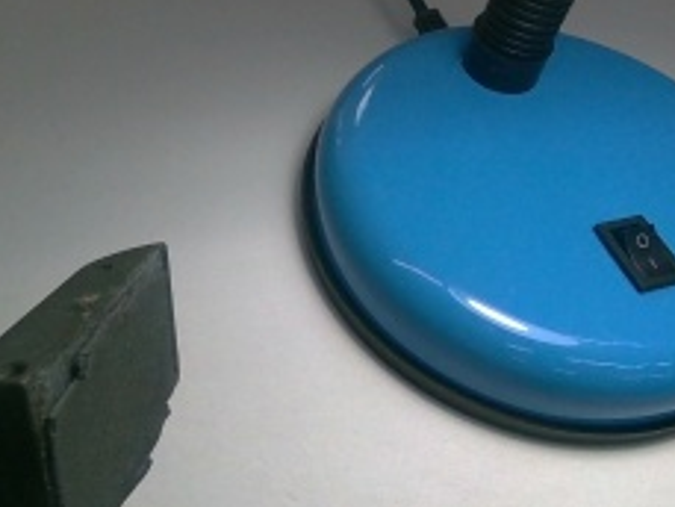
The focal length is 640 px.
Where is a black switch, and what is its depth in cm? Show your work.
Pixel: (649, 263)
Edges: (619, 223), (664, 285)
Apparent size = sqrt((664 - 619)^2 + (285 - 223)^2) = 77 px
Physical size: about 1.9 cm
Depth = focal length * physical size / apparent size = 640 * 1.9 / 77 = 15.8 cm
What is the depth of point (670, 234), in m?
0.162
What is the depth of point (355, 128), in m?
0.171
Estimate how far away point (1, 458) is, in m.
0.063
